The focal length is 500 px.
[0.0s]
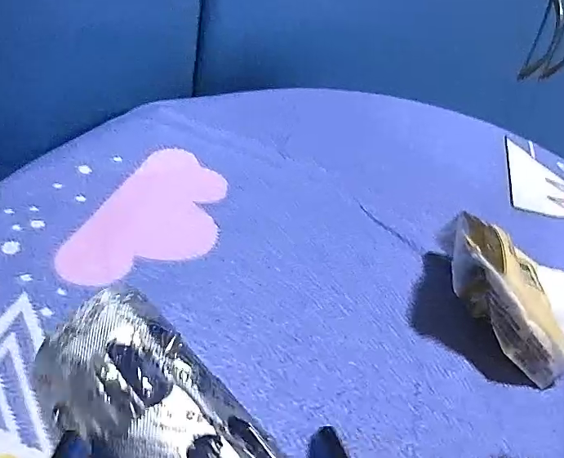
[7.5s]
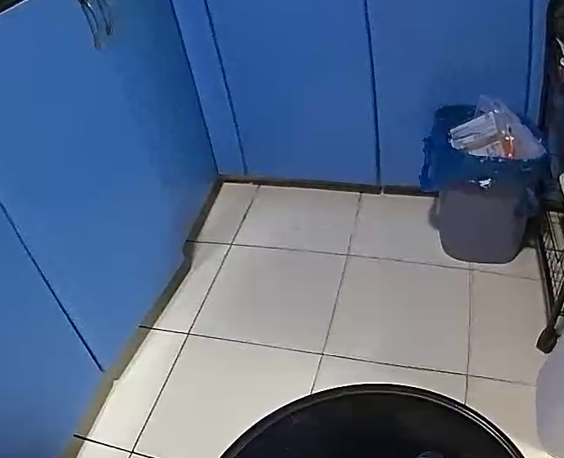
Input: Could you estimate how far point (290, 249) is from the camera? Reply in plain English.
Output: Looks like 125.9 centimetres.
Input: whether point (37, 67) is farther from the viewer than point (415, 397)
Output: yes
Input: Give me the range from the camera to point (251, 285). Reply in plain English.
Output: Somewhere near 117.7 centimetres.
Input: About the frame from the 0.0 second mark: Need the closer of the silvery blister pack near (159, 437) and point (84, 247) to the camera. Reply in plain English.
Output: The silvery blister pack near (159, 437).
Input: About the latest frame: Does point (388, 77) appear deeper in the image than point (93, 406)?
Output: yes
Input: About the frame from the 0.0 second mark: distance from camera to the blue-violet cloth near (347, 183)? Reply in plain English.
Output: Approximately 23.5 centimetres.
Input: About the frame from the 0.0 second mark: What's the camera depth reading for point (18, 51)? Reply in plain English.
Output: 24.5 centimetres, roughly.
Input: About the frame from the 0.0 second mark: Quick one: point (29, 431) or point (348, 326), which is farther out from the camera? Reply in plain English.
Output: Point (348, 326) is more distant.
